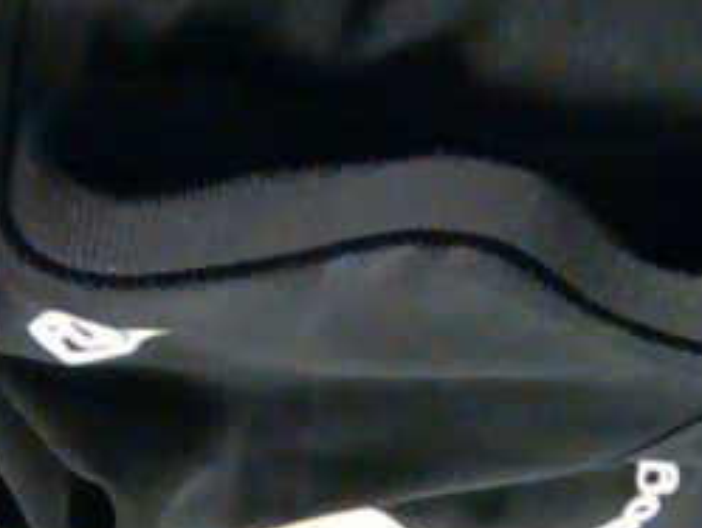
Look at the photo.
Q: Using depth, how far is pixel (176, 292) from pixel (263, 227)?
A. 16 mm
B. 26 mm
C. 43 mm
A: A.
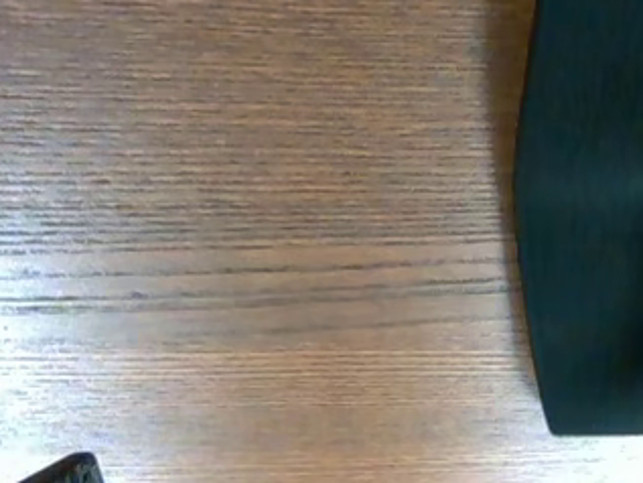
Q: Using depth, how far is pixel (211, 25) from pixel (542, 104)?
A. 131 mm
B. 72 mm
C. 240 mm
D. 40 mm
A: B.
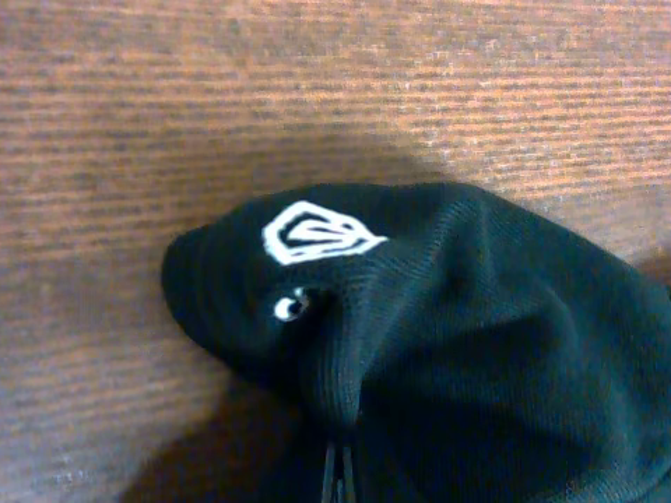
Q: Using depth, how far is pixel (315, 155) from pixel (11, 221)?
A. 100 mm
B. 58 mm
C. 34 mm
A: B.
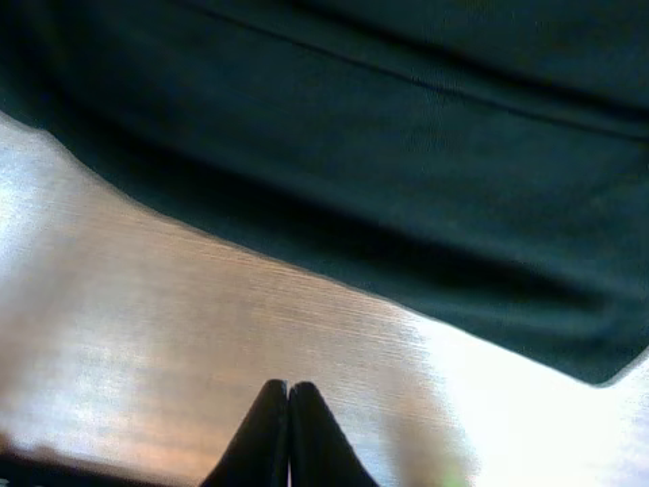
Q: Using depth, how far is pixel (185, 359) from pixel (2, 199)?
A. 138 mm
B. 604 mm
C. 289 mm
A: A.
